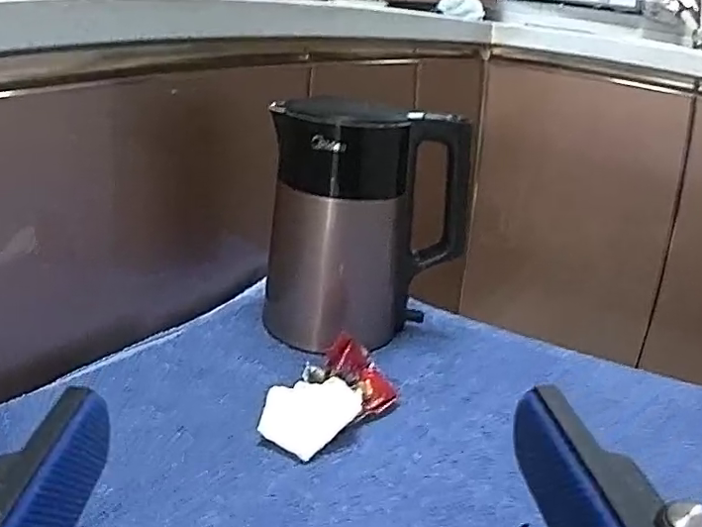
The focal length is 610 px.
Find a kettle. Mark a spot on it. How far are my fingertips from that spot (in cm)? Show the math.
Where the fingertips would meet: pixel (311, 383), depth: about 13.1 cm
Kettle: pixel (346, 259), depth: about 57.7 cm
Forward = object depth - fingertip depth = 57.7 - 13.1 = 44.6 cm
Right of the fingertips: about 3.2 cm
Down from the fingertips: about -0.2 cm
Total distance = sqrt(forward^2 + right^2 + down^2) = sqrt(44.6^2 + 3.2^2 + (-0.2)^2) = 44.7 cm
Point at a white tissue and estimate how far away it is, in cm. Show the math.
Pixel: (301, 419)
Edge pixels: (272, 443), (338, 377)
Apparent span = sqrt((338 - 272)^2 + (443 - 377)^2) = 93 px
Real span: about 7.5 cm
Distance from the camera = focal length * real span / apparent span = 610 * 7.5 / 93 = 49.2 cm
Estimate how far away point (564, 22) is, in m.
1.557
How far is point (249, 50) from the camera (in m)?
0.667
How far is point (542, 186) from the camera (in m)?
1.197
